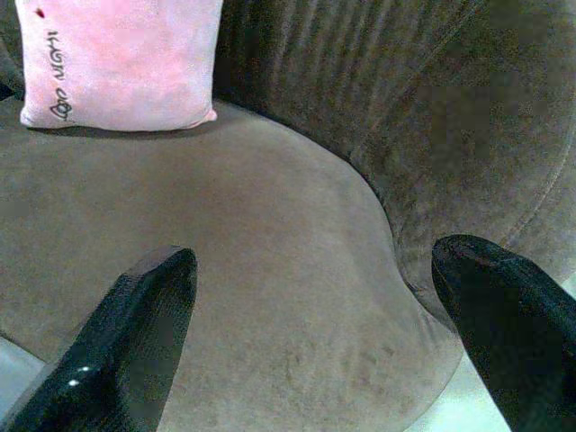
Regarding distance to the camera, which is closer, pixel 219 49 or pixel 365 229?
pixel 365 229

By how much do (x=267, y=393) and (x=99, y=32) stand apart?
46.4 centimetres

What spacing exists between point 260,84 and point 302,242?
0.305 meters

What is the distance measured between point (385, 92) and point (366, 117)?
48 mm

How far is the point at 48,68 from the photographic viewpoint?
1.539ft

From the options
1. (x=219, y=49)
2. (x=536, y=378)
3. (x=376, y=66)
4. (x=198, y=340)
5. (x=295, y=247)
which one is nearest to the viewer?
(x=536, y=378)

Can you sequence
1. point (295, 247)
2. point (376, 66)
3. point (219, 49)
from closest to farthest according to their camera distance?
point (295, 247), point (376, 66), point (219, 49)

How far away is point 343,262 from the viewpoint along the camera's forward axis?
485 mm

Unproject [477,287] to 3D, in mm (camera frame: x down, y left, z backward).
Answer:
(18, -43, -82)

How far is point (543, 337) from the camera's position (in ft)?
0.212

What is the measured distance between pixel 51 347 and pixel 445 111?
1.725 feet

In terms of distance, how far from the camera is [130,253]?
0.419 metres

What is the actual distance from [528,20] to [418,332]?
390mm

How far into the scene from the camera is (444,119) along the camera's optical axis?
46.2 centimetres

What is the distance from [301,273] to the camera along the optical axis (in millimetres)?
454

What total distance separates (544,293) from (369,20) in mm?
543

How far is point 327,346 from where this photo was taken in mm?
410

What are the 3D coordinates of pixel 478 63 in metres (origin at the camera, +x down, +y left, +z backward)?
(-0.179, -0.233, -0.438)

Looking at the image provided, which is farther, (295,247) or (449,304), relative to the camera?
(295,247)

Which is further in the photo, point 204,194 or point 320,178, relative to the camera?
point 320,178

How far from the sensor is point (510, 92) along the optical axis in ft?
1.309

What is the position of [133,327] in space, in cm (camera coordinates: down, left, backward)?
(2.1, 2.7, -6.4)

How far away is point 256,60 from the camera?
0.606 m
